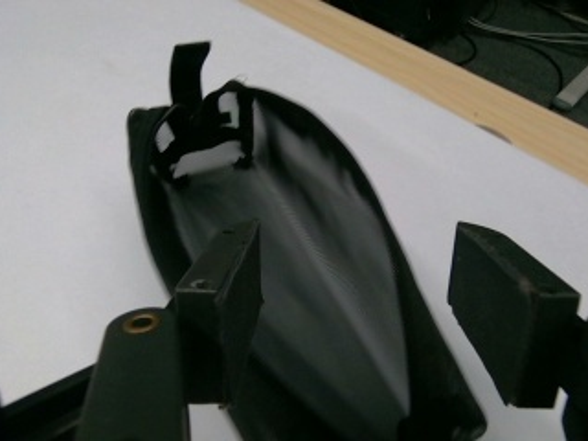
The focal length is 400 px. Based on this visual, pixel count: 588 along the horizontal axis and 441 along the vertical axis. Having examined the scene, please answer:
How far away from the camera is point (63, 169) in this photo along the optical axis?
26.4 centimetres

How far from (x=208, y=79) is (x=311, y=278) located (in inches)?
7.87

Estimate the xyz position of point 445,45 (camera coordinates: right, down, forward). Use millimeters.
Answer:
(617, -714, 1582)

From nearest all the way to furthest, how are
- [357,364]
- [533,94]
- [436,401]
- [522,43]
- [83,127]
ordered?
[436,401]
[357,364]
[83,127]
[533,94]
[522,43]

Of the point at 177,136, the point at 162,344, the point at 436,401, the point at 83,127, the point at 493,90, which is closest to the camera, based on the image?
the point at 162,344

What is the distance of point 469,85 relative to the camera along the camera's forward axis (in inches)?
13.59

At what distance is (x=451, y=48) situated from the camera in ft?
5.15

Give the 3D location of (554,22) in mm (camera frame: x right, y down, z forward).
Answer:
(1136, -865, 1667)

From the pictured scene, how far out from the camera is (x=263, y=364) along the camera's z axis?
0.18 meters

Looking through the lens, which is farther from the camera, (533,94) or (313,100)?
(533,94)

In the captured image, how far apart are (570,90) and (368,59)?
4.548 ft

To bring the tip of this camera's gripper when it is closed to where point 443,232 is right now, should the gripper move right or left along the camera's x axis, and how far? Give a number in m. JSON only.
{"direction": "right", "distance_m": 0.073}

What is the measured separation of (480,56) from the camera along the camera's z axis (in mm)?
1535

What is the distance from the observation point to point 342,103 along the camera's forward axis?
0.30m

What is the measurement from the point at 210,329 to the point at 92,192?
8.47 inches

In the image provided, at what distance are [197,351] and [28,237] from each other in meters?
0.21

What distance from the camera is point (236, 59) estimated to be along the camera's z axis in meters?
0.34

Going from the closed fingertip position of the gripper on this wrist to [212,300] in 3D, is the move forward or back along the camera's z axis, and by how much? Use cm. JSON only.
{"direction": "back", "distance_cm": 4.2}

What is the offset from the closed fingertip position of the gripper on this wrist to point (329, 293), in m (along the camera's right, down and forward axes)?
(0.002, 0.029, 0.083)

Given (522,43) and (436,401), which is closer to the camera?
(436,401)

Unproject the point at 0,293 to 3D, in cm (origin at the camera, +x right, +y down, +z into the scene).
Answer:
(-15.0, 3.7, 21.2)

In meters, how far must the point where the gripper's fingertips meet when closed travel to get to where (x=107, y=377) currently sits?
0.07

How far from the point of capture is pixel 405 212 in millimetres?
240

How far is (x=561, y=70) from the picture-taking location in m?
1.47

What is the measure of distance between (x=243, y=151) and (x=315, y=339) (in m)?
0.12

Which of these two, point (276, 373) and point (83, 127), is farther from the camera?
point (83, 127)

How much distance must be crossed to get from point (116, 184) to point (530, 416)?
0.843 feet
